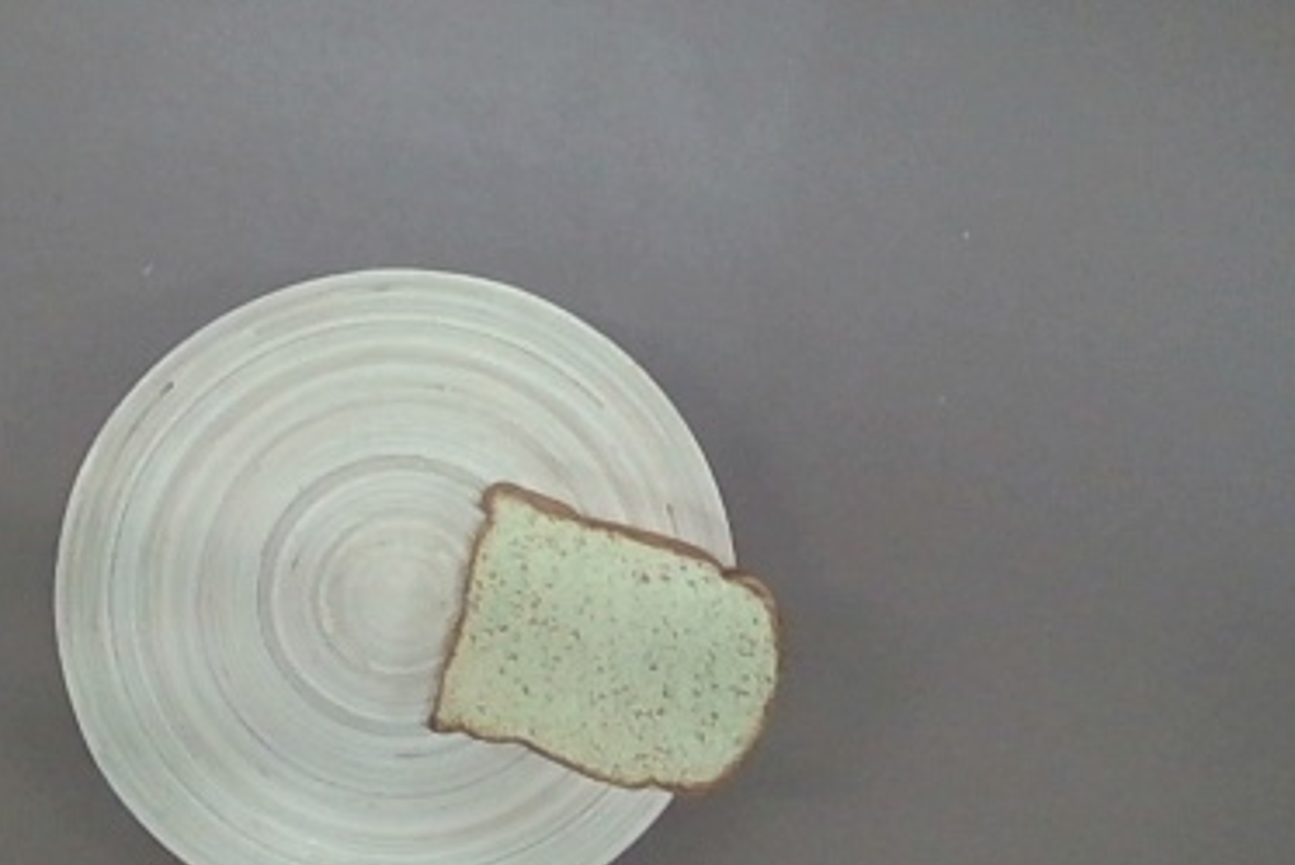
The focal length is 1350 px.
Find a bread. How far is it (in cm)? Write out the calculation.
Position in the image: (612, 686)
Opposite edges: (461, 603), (772, 701)
Size in the image = sqrt((772 - 461)^2 + (701 - 603)^2) = 326 px
Real size: about 14.1 cm
Distance = focal length * real size / size in the image = 1350 * 14.1 / 326 = 58.4 cm
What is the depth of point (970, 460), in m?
0.624
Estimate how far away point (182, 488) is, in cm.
59.9
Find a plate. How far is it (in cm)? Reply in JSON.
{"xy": [251, 633], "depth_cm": 61.8}
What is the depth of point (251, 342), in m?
0.582
